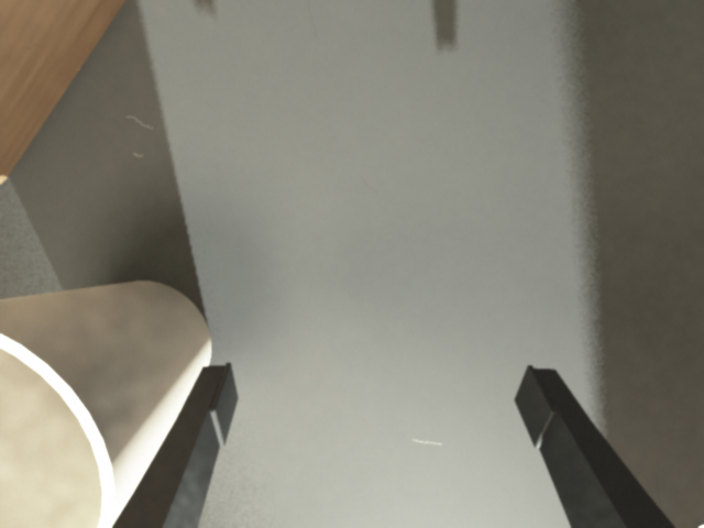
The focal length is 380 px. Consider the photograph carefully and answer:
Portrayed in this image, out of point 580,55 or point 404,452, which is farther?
point 404,452

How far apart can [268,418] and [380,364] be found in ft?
0.195

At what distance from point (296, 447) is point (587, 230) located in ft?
0.529

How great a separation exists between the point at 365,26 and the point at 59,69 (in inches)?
4.74

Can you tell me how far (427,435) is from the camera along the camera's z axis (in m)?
0.177

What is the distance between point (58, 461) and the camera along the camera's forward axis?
0.141 metres

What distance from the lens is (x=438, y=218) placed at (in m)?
0.158

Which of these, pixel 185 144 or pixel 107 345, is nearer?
pixel 107 345

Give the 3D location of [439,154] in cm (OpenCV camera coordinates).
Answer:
(3.5, -4.4, 15.4)

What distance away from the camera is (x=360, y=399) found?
0.176 m

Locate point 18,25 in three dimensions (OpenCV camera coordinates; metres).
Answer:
(-0.109, -0.078, 0.125)

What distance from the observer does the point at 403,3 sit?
144mm

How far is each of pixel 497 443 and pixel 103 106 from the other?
226 mm

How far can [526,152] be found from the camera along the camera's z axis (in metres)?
0.152

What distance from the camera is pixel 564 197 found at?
15.4 cm

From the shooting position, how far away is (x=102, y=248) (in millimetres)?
170

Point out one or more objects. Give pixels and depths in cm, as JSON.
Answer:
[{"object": "cup", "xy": [108, 383], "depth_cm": 9.9}]
